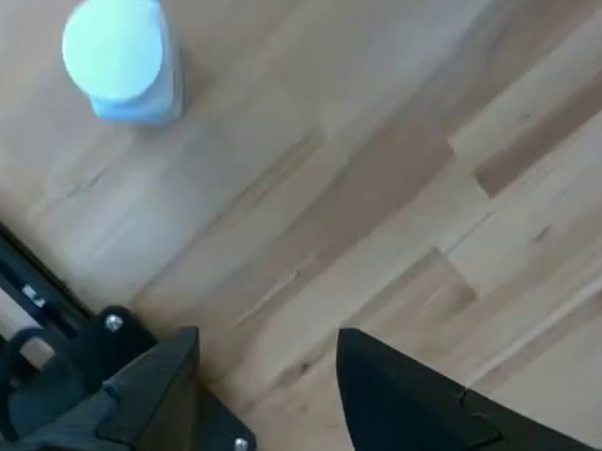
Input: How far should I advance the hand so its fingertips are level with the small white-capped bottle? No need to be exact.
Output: 103 mm more.
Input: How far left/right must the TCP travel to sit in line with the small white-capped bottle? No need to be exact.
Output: My estimate is 55 mm left.
